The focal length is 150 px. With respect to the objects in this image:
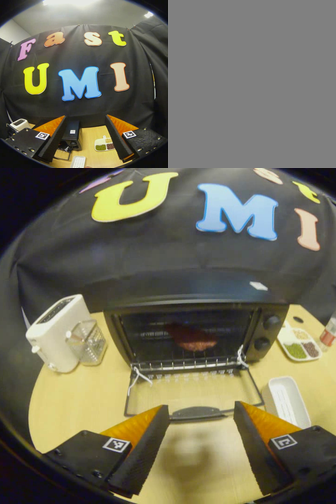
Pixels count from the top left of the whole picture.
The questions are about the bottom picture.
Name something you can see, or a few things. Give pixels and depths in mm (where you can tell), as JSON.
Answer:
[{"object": "white toaster", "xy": [55, 331]}, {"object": "black electric oven", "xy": [197, 329]}, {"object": "bottle", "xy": [333, 325]}, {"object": "empty white tray", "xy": [286, 400], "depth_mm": 209}, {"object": "clear grater", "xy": [86, 342]}]

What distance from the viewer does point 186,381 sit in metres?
0.302

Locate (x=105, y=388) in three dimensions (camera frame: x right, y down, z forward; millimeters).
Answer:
(-151, 135, 308)

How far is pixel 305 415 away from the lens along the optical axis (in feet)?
0.475

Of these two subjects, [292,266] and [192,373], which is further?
[292,266]

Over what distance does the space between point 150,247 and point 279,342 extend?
55.7 centimetres

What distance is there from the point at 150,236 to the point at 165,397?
21.83 inches

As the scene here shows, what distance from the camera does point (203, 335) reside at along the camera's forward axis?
311 millimetres

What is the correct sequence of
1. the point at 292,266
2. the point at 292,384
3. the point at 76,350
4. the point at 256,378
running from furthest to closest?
1. the point at 292,266
2. the point at 76,350
3. the point at 256,378
4. the point at 292,384

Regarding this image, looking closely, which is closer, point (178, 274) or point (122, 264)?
point (178, 274)

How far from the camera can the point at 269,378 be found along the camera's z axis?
0.270 m

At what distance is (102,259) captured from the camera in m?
0.465

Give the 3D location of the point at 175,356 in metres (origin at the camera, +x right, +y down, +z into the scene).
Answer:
(0.015, 0.049, 0.316)

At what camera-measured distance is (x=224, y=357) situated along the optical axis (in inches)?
11.48

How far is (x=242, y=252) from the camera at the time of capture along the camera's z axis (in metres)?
0.427

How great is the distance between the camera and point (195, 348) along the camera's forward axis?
11.37 inches

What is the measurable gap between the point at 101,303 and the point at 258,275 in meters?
0.682

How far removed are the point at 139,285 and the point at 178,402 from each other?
28.4cm
